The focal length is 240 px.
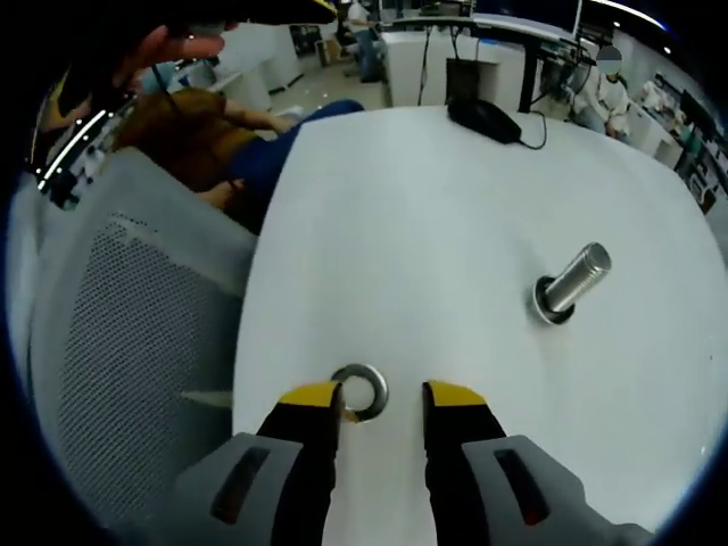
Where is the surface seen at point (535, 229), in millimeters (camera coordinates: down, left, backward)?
(-41, -139, -170)

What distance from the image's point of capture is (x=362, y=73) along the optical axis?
99.28 inches

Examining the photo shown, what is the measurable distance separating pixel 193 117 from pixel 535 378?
32.25 inches

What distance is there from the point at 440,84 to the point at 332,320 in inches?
76.98

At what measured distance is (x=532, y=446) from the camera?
0.047 meters

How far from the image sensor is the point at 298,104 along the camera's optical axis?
8.238ft

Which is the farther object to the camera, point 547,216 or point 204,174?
point 204,174

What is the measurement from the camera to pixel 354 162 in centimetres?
24.4

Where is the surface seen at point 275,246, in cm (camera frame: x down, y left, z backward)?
(-2.7, 8.4, -19.8)

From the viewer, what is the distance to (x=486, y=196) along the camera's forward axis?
0.194 meters

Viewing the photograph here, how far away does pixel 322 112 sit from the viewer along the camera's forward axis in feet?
1.685

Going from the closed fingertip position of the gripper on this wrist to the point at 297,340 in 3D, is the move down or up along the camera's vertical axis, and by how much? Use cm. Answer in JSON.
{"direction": "up", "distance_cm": 1.9}

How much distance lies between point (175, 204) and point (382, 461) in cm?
23.9

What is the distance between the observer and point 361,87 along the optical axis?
8.263ft

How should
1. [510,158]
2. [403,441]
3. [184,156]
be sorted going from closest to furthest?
1. [403,441]
2. [510,158]
3. [184,156]

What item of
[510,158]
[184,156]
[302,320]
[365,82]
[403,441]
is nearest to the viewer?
[403,441]

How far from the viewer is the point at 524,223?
0.571ft

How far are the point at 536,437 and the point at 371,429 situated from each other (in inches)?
4.09

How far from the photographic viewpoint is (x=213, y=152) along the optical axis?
1.593 ft

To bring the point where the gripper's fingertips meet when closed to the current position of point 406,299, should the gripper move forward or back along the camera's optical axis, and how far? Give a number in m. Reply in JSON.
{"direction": "forward", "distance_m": 0.032}

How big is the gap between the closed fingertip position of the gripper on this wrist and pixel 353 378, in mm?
19

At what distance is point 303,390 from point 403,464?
0.249 ft

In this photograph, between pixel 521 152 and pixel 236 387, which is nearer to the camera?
pixel 236 387

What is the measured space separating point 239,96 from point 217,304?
3612 mm

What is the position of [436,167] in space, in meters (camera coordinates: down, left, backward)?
(-0.111, -0.065, -0.222)

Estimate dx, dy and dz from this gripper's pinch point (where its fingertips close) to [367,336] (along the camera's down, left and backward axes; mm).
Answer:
(-25, 7, -23)
